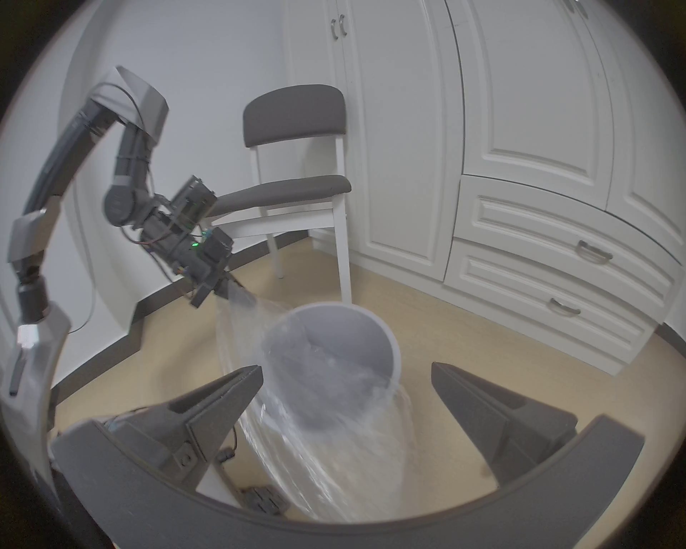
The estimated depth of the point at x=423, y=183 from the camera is 0.50 metres.
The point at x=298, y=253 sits 1.11 metres from the camera.
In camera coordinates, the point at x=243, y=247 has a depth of 1.05 metres.
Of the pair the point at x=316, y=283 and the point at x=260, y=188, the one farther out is the point at x=316, y=283.
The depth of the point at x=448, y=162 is 0.42 metres.
